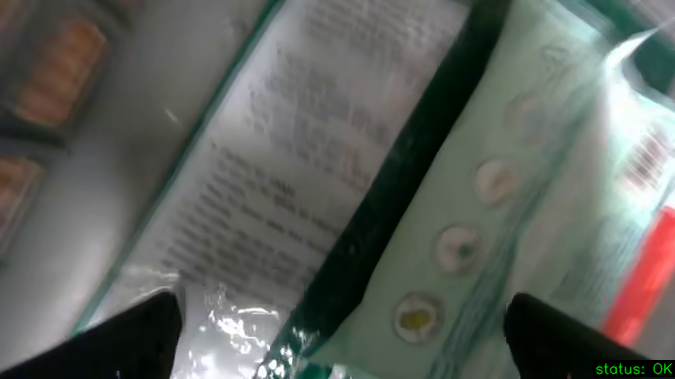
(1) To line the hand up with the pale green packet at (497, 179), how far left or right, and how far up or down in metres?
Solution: Jog 0.05 m right and 0.03 m up.
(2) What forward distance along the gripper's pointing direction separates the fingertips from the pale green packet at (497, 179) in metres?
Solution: 0.02 m forward.
